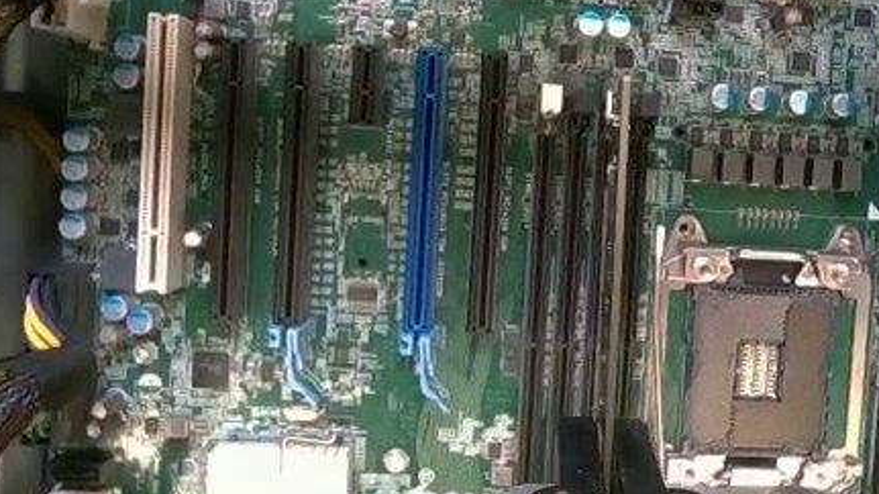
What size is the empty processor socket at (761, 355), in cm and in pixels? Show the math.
Real size ≈ 5.7 cm
Edge pixels: (753, 456), (767, 291)
Apparent size = sqrt((767 - 753)^2 + (456 - 291)^2) = 166 px
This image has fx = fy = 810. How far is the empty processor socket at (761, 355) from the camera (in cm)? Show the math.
Distance = focal length * real size / apparent size = 810 * 5.7 / 166 = 27.8 cm
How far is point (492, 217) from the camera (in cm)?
25.8
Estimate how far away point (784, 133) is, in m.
0.273
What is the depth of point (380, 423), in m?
0.267
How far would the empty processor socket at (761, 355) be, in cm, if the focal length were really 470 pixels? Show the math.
Distance = focal length * real size / apparent size = 470 * 5.7 / 166 = 16.1 cm
